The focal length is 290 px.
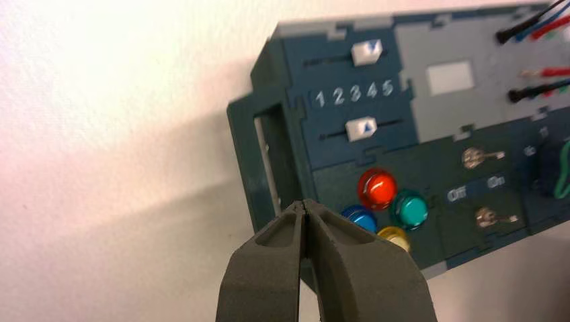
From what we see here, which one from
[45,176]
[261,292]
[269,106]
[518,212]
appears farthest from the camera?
[518,212]

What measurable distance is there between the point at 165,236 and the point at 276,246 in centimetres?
21.1

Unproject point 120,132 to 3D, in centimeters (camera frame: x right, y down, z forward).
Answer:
(-14.7, -2.7, 26.1)

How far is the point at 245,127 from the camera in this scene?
20.3 centimetres

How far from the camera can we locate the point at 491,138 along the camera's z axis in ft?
0.87

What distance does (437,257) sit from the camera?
0.794 ft

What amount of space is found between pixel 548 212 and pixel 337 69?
254mm

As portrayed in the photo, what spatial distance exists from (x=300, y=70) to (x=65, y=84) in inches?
8.11

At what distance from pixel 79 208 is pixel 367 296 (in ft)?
0.87

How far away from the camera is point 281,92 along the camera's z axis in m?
0.21

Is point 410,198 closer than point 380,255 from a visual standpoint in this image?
No

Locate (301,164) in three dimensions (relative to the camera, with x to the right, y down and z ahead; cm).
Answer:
(1.2, 0.2, 21.3)

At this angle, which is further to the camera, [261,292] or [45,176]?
[45,176]

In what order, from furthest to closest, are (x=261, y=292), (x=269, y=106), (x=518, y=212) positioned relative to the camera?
(x=518, y=212) > (x=269, y=106) > (x=261, y=292)

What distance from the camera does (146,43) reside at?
0.889 feet

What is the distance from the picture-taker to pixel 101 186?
0.25 meters

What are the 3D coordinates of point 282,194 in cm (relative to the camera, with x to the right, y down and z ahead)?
(-0.1, 2.6, 23.7)

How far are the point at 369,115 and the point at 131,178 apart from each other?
214 mm

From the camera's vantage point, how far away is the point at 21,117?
9.51 inches

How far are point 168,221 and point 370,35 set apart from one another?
0.24 metres

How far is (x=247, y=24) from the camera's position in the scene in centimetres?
29.8

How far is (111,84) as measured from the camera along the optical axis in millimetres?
261

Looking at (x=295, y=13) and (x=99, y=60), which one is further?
(x=295, y=13)
